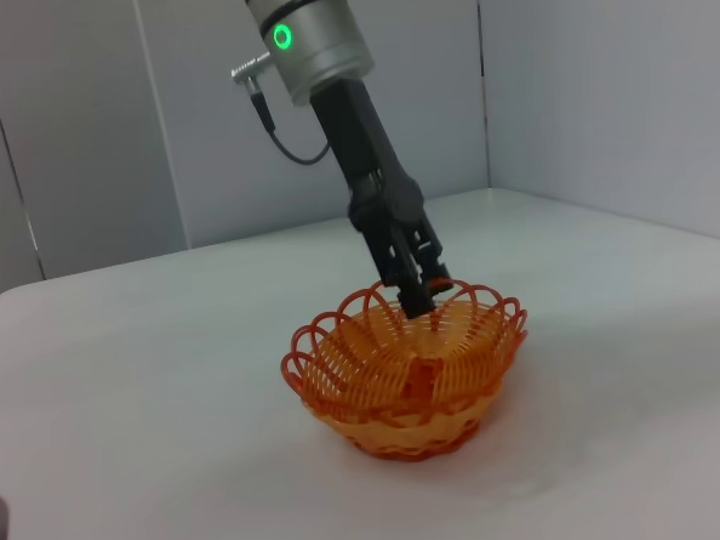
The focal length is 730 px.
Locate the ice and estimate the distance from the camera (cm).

The camera can't see the ice from here.

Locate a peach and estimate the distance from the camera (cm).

This photo doesn't show any peach.

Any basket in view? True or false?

true

